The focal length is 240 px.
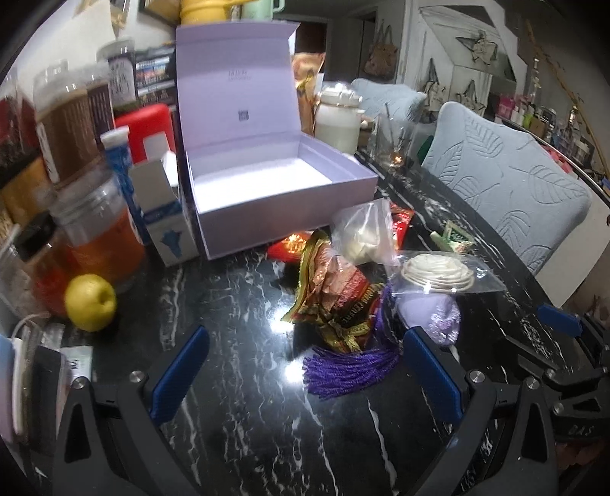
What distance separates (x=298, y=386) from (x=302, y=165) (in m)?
0.378

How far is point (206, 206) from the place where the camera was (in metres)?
0.306

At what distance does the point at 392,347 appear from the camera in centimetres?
15.6

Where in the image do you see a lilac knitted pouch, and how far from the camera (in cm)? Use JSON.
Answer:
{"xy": [439, 317], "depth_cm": 16.3}

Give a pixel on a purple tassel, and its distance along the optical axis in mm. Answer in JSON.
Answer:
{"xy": [343, 370], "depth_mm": 153}

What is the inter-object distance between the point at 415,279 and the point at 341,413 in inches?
5.03

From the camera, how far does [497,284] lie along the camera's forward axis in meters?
0.171

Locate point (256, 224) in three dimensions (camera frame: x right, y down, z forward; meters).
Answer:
(-0.049, -0.035, 0.238)

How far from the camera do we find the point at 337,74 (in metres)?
2.720

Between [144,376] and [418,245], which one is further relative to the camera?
[418,245]

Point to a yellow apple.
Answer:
[90, 302]

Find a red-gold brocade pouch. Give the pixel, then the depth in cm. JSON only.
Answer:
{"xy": [336, 294], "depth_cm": 15.7}

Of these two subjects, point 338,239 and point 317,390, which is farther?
point 338,239

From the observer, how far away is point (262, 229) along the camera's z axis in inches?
9.64

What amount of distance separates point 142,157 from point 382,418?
0.368 metres

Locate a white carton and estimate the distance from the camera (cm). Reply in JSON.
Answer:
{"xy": [164, 214], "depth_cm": 18.8}

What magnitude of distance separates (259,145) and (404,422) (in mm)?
448

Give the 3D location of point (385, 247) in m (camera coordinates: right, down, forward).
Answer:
(0.080, -0.010, 0.221)

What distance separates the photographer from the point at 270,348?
17.4 cm

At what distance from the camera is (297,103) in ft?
1.265

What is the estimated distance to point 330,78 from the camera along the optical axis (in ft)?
9.531

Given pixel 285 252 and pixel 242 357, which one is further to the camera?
pixel 285 252

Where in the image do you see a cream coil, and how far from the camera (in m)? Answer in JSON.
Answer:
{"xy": [439, 277], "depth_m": 0.187}
